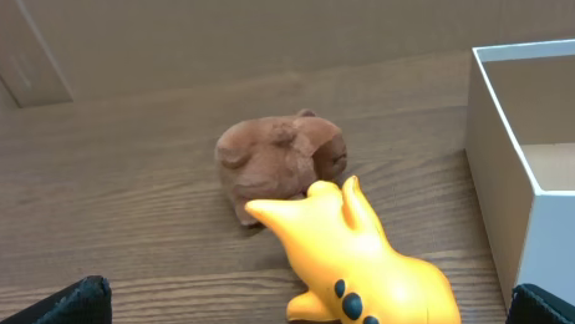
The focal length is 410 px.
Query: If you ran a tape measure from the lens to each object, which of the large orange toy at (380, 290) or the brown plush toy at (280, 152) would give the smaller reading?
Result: The large orange toy
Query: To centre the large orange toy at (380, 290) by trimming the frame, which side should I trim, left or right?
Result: Left
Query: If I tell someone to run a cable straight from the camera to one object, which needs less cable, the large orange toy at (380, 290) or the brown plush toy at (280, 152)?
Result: The large orange toy
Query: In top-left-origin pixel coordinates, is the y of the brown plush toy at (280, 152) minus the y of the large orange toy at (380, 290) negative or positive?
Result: Negative
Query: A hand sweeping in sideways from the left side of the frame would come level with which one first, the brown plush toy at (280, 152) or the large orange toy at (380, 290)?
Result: The brown plush toy
